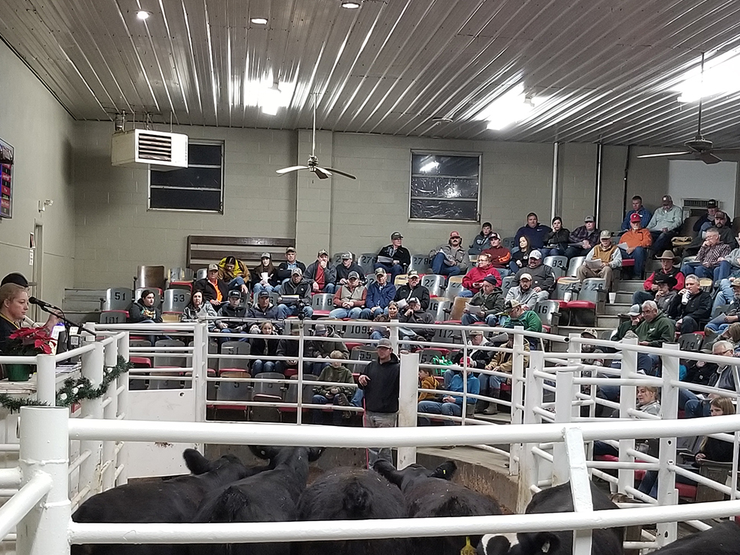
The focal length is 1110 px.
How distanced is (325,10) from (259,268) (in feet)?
30.6

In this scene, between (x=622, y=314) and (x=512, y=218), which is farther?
(x=512, y=218)

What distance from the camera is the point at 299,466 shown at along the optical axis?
6.25m

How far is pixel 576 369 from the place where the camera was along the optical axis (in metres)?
7.05

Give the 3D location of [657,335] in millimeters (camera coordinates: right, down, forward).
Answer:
(3122, 630, 11933)

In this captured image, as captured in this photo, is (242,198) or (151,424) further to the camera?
(242,198)

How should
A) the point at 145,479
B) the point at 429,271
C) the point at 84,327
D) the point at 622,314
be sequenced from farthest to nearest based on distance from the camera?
1. the point at 429,271
2. the point at 622,314
3. the point at 84,327
4. the point at 145,479

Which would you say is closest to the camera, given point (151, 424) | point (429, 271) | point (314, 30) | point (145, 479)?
point (151, 424)

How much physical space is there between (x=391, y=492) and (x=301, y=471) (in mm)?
808

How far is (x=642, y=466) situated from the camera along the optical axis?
19.0ft

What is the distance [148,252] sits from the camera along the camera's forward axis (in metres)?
23.6

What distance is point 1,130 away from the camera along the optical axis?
50.8 ft

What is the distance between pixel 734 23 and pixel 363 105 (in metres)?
8.21

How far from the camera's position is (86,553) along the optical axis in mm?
4997

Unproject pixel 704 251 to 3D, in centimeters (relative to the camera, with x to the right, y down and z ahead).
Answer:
(564, -43, 1863)

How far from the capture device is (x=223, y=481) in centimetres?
590

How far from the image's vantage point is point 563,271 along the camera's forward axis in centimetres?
2055

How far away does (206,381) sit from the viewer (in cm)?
1098

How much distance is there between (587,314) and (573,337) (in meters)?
9.40

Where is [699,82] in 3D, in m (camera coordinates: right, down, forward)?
(4.91, -2.87, 16.68)

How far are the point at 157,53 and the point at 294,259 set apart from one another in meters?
6.28

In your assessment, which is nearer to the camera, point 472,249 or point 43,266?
point 43,266

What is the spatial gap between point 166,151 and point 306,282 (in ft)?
11.3
